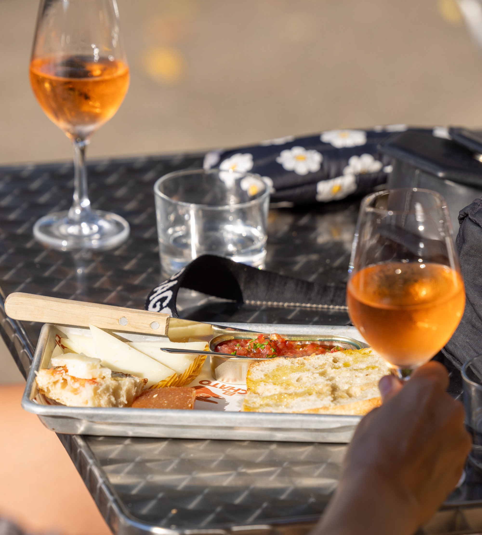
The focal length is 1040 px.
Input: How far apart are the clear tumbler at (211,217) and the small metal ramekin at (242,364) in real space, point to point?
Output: Around 8.9 in.
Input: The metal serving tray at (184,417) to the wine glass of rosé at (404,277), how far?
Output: Looks like 6.2 in.
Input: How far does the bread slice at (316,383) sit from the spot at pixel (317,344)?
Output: About 2.5 in apart.
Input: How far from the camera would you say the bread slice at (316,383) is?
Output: The bread slice at (316,383) sits about 26.5 in away.
